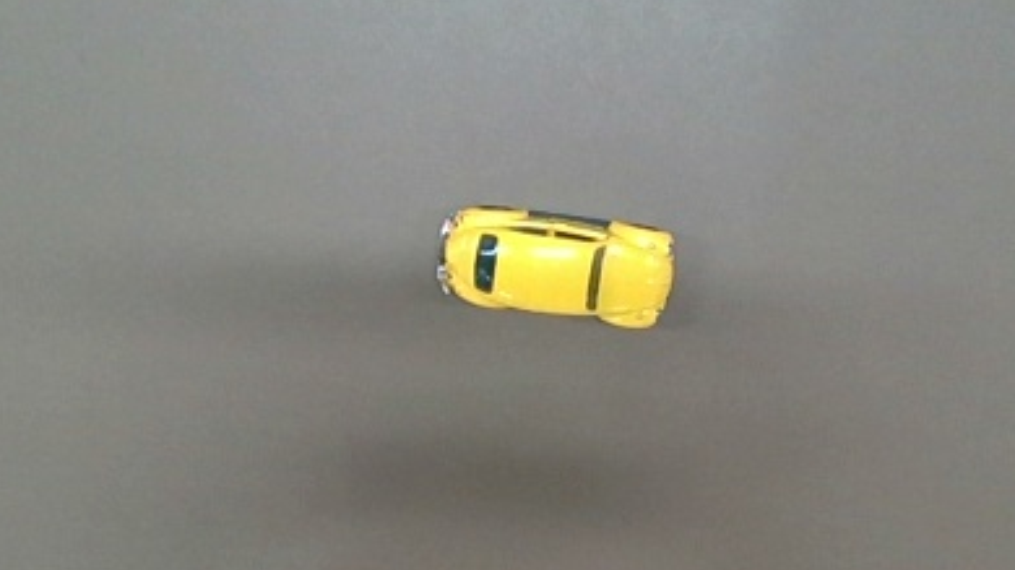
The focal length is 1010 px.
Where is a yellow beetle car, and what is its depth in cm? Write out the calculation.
Location: (503, 256)
Edges: (441, 248), (670, 281)
Size in pixels = sqrt((670 - 441)^2 + (281 - 248)^2) = 231 px
Actual size: about 10.6 cm
Distance from the camera = focal length * actual size / size in pixels = 1010 * 10.6 / 231 = 46.3 cm
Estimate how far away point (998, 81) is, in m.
0.46
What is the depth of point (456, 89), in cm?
46.9
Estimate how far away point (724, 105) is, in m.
0.47
